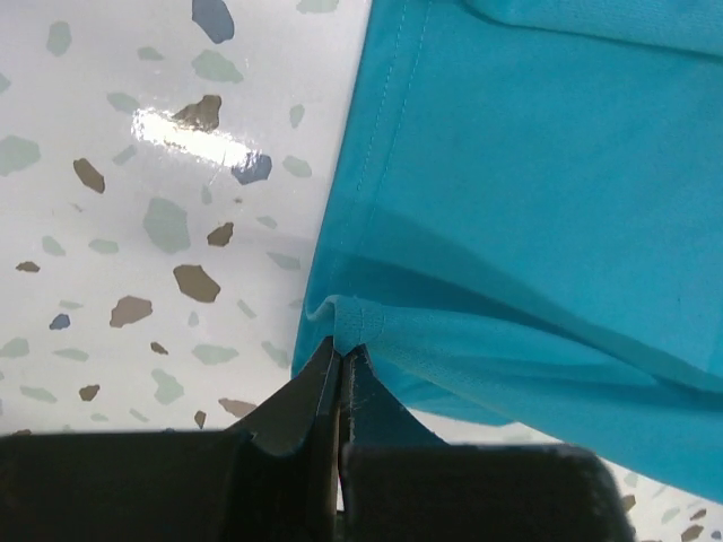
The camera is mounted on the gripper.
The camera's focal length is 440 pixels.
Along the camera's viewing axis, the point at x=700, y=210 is 7 inches out.
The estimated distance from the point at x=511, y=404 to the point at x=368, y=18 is 7 inches.
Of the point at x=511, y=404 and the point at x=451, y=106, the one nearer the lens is the point at x=451, y=106.
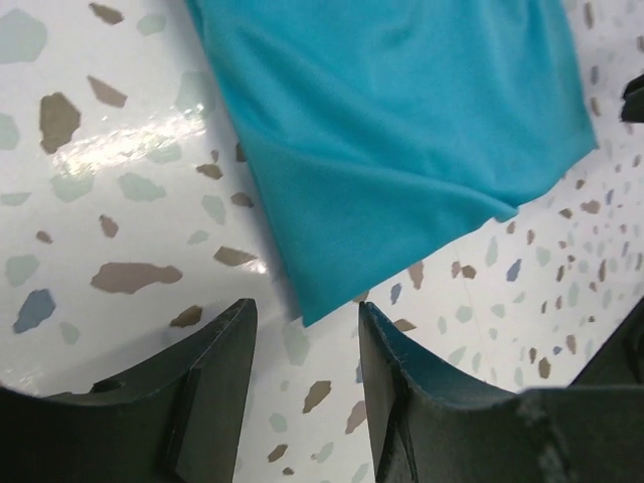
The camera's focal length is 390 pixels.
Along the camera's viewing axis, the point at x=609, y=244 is 14 inches out.
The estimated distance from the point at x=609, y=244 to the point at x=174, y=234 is 14 inches.
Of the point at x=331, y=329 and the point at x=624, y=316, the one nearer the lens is the point at x=331, y=329.
